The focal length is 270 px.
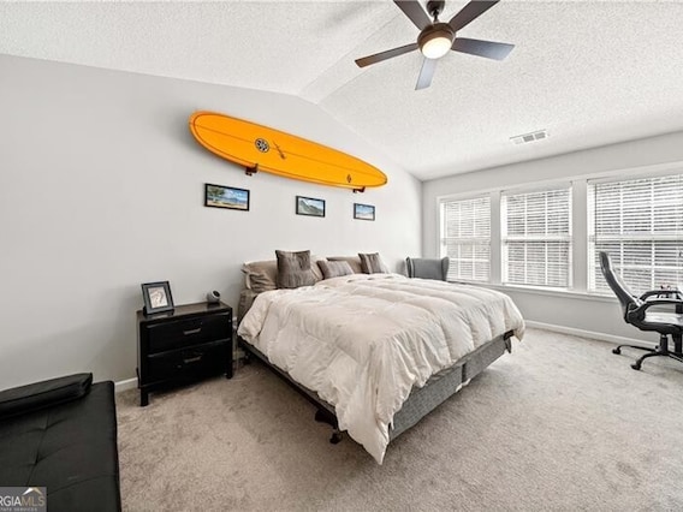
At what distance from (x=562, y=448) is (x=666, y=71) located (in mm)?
3164

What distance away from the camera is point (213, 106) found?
9.90 ft

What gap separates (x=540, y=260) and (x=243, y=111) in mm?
4568

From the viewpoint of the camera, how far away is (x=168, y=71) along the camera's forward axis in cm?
267

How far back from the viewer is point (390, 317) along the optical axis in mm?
1744

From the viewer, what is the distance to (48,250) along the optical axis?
227cm

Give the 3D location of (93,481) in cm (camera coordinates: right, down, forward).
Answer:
(-80, 73, 93)

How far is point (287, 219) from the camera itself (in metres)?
3.59

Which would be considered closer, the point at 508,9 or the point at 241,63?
the point at 508,9

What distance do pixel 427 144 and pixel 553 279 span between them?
275 cm

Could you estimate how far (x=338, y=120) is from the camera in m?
4.06

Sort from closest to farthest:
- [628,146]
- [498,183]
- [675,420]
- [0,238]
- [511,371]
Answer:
[675,420] → [0,238] → [511,371] → [628,146] → [498,183]

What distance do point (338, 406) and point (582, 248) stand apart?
13.1ft

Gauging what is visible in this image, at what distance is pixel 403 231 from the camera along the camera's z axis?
16.8ft

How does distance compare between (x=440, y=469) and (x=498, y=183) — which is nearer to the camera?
(x=440, y=469)

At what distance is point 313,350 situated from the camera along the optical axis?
1.83m

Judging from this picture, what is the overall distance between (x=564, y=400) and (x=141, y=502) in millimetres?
2838

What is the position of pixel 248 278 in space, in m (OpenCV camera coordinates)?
(-1.02, 0.25, 3.09)

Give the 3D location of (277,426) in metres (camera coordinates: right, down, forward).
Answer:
(-0.44, 1.18, 1.91)

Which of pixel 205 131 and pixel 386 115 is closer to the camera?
pixel 205 131

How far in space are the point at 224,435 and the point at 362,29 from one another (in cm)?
332

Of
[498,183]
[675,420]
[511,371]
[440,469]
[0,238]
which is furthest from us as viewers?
[498,183]

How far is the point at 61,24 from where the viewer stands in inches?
77.9
